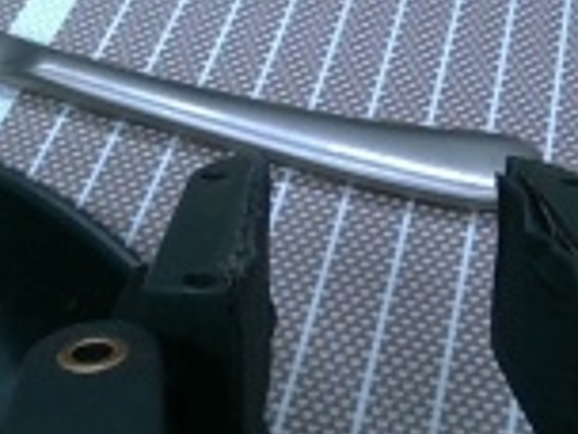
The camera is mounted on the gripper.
<question>Work out how far the spot at pixel <443, 135> is from the camera's viewpoint. [millimetres] Answer in JSON.</question>
<answer>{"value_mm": 169}</answer>
<question>I'd like to know the distance between the spot at pixel <443, 135> and the spot at pixel <237, 177>. [millimetres] Answer in JSON.</question>
<answer>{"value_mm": 83}</answer>
<question>Which is closest to the camera between the spot at pixel <237, 177> and the spot at pixel <119, 196>? Answer in JSON.</question>
<answer>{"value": "spot at pixel <237, 177>"}</answer>
<question>Find the distance between the spot at pixel <36, 123> and the camera. [millimetres] Answer in JSON.</question>
<answer>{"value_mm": 179}</answer>
<question>How far does the camera sit from the spot at pixel <203, 310>? [millimetres] Answer in JSON.</question>
<answer>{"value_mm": 75}</answer>
